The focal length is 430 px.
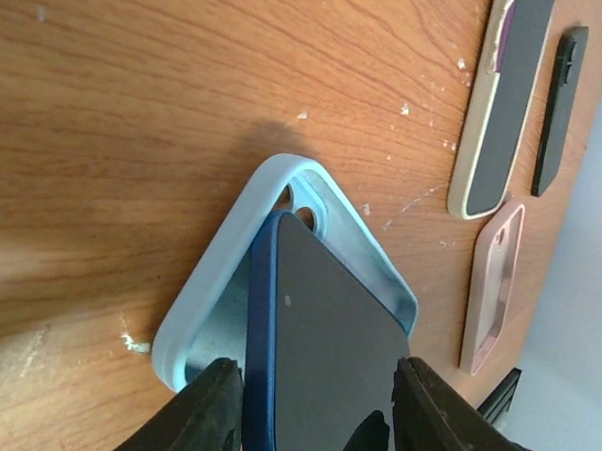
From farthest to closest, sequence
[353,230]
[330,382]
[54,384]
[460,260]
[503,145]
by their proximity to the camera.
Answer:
1. [460,260]
2. [503,145]
3. [353,230]
4. [330,382]
5. [54,384]

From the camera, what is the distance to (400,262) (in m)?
0.223

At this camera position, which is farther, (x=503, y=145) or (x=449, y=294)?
(x=449, y=294)

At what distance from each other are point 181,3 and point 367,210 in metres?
0.111

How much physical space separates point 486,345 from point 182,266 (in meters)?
0.373

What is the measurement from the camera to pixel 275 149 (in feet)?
0.433

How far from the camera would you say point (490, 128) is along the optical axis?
0.771ft

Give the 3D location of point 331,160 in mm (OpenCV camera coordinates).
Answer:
(11, -24, 155)

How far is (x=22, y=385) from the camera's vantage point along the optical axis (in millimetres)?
94

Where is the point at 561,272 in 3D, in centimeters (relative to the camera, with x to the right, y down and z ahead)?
(39.8, 7.1, 64.1)

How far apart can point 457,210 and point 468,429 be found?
7.88 inches

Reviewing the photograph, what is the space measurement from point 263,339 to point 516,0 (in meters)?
0.215

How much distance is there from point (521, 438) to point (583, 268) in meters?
0.301

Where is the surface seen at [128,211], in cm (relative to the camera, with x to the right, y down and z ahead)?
(-4.0, -0.3, 10.1)

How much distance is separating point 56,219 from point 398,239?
0.160 m

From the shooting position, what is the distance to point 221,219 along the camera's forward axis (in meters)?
0.123

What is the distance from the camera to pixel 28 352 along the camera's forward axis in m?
0.093

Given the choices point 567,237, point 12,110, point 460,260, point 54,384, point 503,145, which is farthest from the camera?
point 567,237

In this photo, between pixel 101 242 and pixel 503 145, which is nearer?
pixel 101 242

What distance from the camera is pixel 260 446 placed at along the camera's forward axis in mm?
89

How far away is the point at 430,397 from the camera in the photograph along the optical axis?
0.071m

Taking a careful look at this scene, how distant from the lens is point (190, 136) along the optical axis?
0.108 m

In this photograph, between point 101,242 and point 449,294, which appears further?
point 449,294
